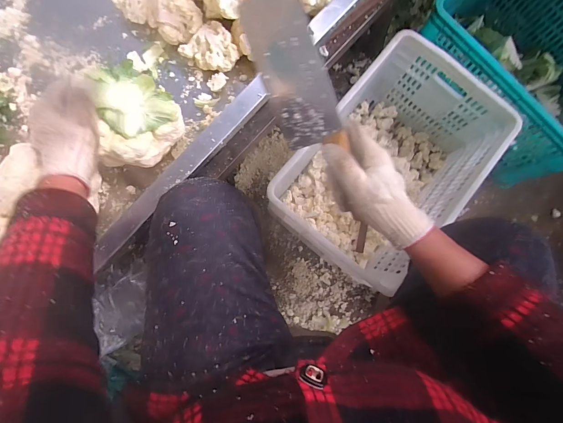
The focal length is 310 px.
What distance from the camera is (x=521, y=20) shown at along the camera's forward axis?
34.96 inches

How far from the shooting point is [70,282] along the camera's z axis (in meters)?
0.31

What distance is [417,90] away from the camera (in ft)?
2.69

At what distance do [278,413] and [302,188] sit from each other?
26.74 inches

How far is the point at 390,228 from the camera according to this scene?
0.34 metres

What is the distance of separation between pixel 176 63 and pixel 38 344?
18.88 inches

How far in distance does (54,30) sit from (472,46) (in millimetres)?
858

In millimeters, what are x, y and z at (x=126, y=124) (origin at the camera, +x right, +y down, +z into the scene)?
(-208, -117, 413)

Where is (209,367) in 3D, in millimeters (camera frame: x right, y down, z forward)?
(-89, 194, 383)

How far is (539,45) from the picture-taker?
0.88 metres

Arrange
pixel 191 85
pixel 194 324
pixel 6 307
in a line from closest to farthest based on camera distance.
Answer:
1. pixel 6 307
2. pixel 194 324
3. pixel 191 85

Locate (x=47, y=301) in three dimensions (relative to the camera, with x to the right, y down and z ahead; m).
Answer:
(-0.213, 0.082, 0.281)

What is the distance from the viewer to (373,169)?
0.34 m

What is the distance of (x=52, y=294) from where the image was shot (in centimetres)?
28.7

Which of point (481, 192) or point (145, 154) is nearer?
point (145, 154)

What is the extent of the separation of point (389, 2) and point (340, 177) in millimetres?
667

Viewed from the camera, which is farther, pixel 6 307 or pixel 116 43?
pixel 116 43

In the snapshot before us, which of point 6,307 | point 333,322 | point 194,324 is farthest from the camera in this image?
point 333,322

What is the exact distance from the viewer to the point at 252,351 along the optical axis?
410 mm

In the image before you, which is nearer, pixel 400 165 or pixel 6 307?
pixel 6 307

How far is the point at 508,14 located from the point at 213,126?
0.99 metres

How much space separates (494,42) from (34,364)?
1.17m

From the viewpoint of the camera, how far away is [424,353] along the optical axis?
0.38 m
